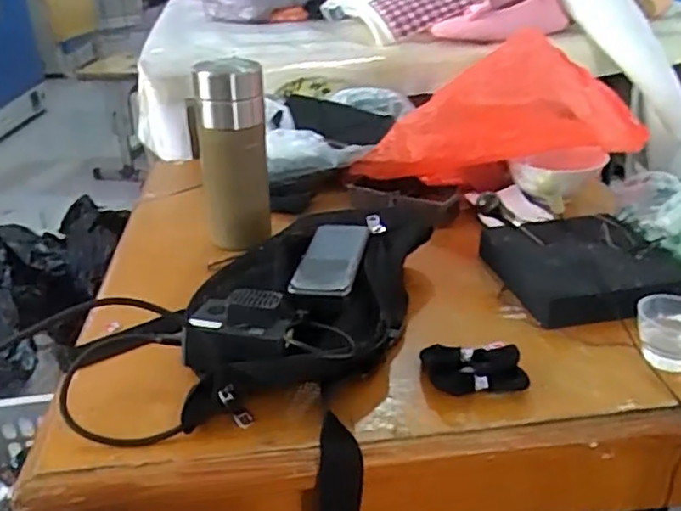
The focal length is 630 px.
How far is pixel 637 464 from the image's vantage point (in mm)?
468

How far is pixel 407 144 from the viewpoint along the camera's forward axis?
763 mm

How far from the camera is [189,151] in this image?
3.083 feet

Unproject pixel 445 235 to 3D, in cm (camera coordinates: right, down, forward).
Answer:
(12.2, -2.3, 73.0)

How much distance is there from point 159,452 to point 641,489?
14.40 inches

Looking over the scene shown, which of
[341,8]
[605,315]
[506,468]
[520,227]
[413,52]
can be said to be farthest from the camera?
[341,8]

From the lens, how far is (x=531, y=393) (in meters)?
0.474

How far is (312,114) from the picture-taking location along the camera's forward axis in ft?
2.924

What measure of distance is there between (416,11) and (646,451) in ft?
2.557

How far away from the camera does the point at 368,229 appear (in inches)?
24.10

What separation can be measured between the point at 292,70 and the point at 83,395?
602mm

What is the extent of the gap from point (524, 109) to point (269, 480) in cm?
49.6

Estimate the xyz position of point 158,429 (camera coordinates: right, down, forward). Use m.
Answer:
(-0.128, 0.122, 0.442)

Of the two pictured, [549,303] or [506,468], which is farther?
[549,303]

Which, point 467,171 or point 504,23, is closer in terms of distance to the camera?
point 467,171

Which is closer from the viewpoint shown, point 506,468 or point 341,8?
point 506,468

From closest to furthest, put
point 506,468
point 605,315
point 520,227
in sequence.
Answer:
point 506,468 < point 605,315 < point 520,227

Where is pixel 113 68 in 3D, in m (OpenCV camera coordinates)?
(-0.791, -0.652, 2.193)

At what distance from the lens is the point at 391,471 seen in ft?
1.431

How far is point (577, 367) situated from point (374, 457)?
187mm

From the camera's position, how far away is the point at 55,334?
1.441 m

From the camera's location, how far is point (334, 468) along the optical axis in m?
0.431

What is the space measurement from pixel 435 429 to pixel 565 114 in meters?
0.431
